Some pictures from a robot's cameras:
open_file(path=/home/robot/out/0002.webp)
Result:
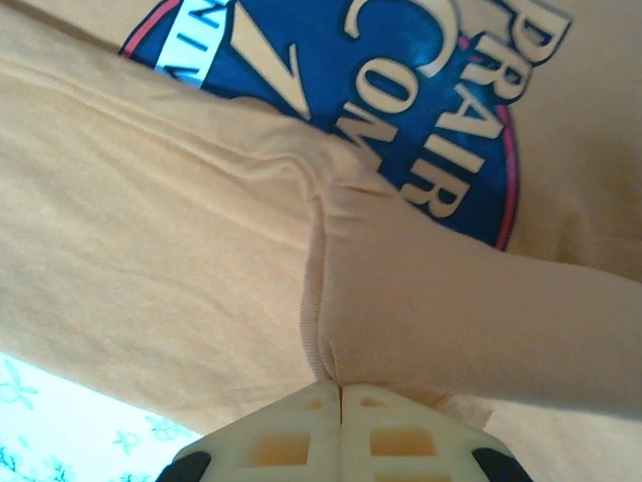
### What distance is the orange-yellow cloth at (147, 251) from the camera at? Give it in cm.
16.3

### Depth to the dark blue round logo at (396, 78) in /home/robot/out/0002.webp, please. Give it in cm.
15.4

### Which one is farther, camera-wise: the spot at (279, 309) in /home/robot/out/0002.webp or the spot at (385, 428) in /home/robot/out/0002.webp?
spot at (279, 309) in /home/robot/out/0002.webp

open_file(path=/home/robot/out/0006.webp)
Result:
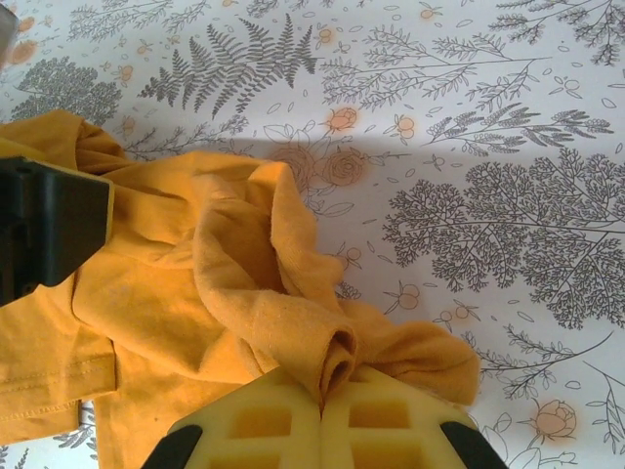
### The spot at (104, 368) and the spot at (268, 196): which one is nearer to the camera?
spot at (268, 196)

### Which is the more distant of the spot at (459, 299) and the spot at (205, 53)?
spot at (205, 53)

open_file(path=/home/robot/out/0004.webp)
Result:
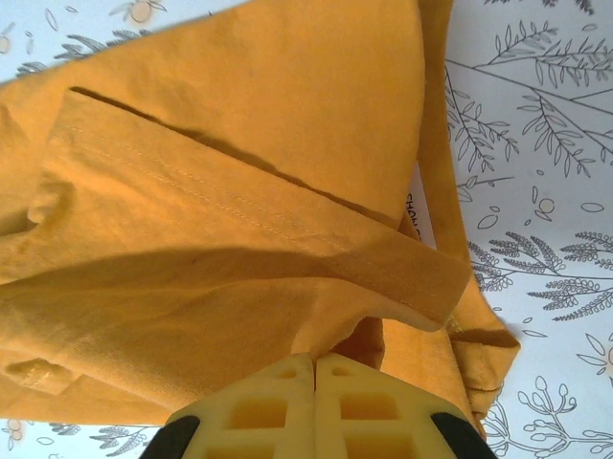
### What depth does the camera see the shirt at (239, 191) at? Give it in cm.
16.5

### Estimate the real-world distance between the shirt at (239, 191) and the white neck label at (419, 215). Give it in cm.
7.9

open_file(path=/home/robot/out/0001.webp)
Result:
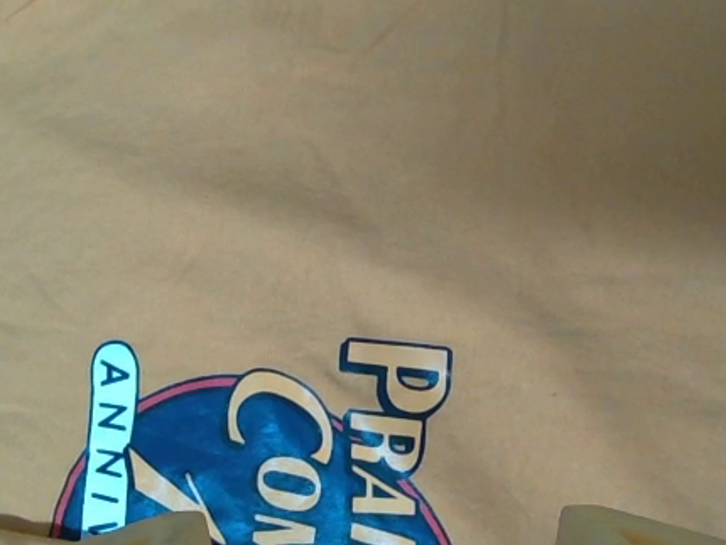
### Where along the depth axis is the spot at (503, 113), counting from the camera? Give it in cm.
19.8

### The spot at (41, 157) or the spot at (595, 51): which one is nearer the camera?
spot at (595, 51)

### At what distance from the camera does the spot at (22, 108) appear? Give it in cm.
25.6

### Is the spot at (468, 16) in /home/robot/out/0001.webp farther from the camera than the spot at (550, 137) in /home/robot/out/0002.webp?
Yes.

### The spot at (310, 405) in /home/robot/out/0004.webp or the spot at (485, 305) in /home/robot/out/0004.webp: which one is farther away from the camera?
spot at (485, 305) in /home/robot/out/0004.webp

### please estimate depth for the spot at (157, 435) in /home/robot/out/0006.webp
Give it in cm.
22.1

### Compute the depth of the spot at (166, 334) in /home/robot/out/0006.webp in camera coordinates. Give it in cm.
21.2

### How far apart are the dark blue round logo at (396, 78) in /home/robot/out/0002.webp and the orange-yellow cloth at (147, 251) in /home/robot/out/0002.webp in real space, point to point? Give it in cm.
11.4

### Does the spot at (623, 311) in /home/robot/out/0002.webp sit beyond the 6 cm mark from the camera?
Yes.

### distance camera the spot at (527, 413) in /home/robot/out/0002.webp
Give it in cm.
16.5

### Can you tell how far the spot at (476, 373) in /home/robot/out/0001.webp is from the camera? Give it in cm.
19.6

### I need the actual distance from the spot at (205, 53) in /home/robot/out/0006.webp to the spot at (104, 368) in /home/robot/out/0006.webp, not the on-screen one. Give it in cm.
25.9

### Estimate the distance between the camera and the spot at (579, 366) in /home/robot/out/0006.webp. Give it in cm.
19.5

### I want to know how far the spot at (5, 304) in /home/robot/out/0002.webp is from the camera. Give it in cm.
16.8

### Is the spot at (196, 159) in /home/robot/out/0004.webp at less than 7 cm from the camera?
No.

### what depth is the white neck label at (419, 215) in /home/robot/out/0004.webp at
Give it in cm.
16.3

